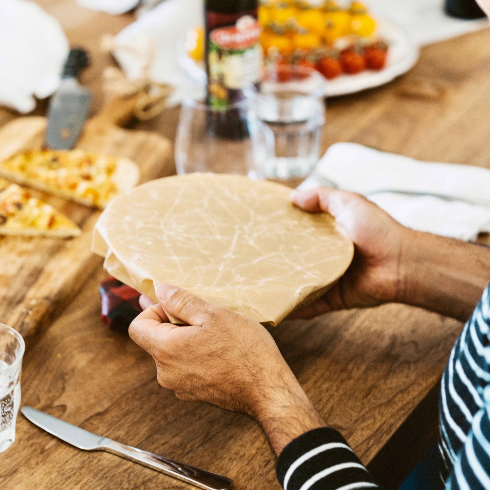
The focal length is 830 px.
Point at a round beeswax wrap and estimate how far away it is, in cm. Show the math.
Location: (222, 244)
Edges: (96, 224), (349, 263)
Apparent size = sqrt((349 - 96)**2 + (263 - 224)**2) = 256 px
True size ~ 19.8 cm
Distance from the camera = focal length * true size / apparent size = 830 * 19.8 / 256 = 64.2 cm
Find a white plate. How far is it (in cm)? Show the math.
Location: (345, 82)
Edges: (187, 70), (418, 58)
Apparent size = sqrt((418 - 187)**2 + (70 - 58)**2) = 231 px
True size ~ 28.3 cm
Distance from the camera = focal length * true size / apparent size = 830 * 28.3 / 231 = 101.7 cm
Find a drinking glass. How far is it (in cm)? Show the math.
Location: (289, 120)
Edges: (286, 178), (294, 65)
Apparent size = sqrt((294 - 286)**2 + (178 - 65)**2) = 113 px
True size ~ 12.0 cm
Distance from the camera = focal length * true size / apparent size = 830 * 12.0 / 113 = 88.1 cm
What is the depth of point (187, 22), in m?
1.146
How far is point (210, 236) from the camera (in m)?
0.648
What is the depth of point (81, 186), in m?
0.815
